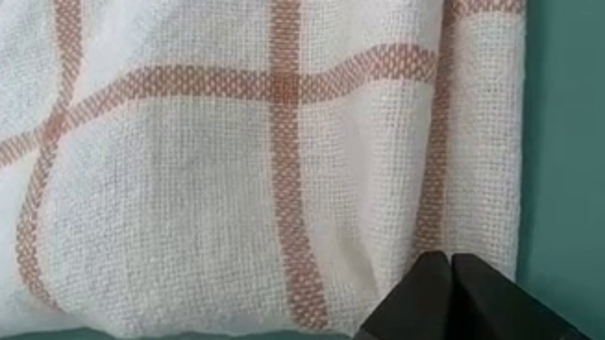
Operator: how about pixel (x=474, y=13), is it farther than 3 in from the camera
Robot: yes
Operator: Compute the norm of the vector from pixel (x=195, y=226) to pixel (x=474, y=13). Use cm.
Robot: approx 7.2 cm
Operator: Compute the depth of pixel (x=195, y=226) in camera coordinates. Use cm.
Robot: About 12.9 cm.
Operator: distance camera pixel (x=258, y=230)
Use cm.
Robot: I'd say 12.7 cm.
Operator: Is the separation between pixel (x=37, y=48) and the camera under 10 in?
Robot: yes
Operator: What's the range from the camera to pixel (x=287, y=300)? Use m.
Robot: The camera is 0.121 m from pixel (x=287, y=300).
